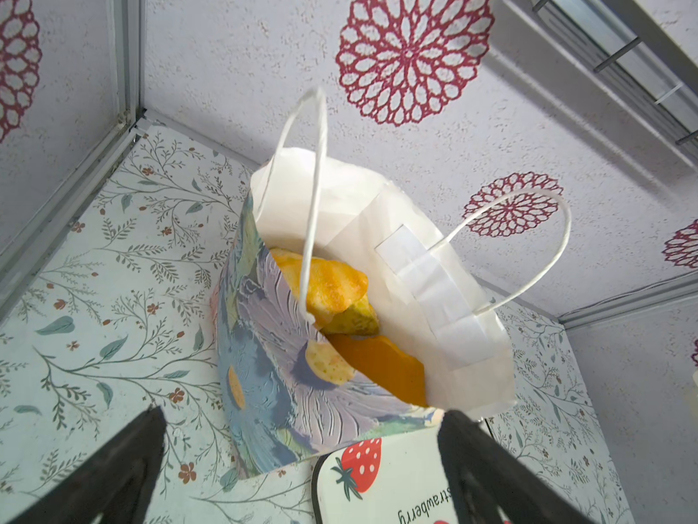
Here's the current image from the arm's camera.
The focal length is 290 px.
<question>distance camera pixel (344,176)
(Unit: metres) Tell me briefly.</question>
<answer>From the lens, pixel (344,176) is about 0.253 metres away.</answer>
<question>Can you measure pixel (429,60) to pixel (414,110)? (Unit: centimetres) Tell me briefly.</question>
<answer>Straight-line distance, pixel (429,60) to pixel (414,110): 7.1 centimetres.</answer>
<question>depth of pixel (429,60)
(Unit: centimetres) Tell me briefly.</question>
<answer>The z-distance from the camera to pixel (429,60) is 44.4 centimetres.</answer>
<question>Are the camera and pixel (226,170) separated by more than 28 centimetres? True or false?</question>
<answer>true</answer>
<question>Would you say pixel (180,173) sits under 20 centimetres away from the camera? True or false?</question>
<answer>false</answer>
